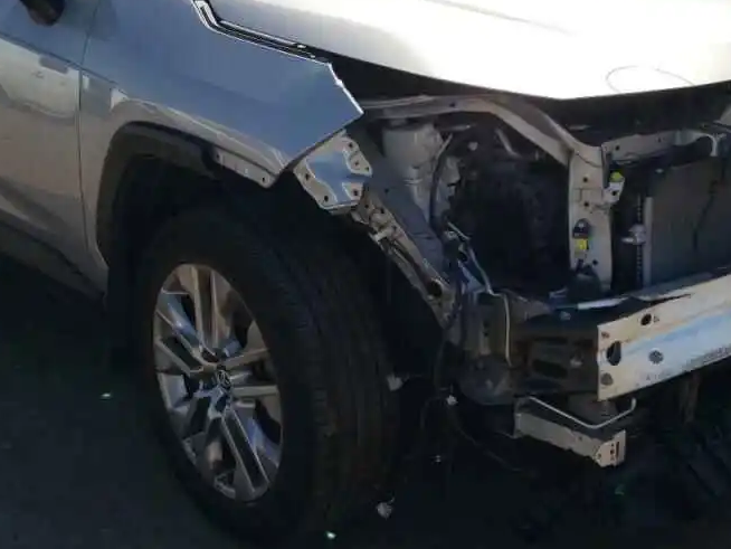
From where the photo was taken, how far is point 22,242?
378cm

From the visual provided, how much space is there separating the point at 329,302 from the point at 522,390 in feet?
1.56

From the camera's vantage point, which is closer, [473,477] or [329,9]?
[329,9]

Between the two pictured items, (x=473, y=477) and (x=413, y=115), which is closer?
(x=413, y=115)

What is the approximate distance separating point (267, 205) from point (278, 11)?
1.55ft

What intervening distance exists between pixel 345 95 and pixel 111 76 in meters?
0.85

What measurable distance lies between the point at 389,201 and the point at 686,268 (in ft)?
2.48

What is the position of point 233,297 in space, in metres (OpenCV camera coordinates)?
(-0.33, 0.06, 2.93)

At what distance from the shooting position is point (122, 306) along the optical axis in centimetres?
328

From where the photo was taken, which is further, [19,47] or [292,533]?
[19,47]

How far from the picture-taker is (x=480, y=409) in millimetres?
2692

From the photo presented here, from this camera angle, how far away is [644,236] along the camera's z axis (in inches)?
104

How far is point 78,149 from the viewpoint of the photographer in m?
3.28

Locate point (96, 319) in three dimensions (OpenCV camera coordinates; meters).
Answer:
(-0.86, 0.14, 3.77)

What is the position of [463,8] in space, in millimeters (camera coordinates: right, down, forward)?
(238, -648, 2861)

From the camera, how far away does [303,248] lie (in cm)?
275

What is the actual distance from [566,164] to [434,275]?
0.37 m

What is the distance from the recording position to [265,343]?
2.79m

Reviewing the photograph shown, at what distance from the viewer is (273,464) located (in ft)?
9.65

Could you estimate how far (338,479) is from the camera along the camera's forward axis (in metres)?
2.77

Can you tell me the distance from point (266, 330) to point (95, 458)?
3.86 feet
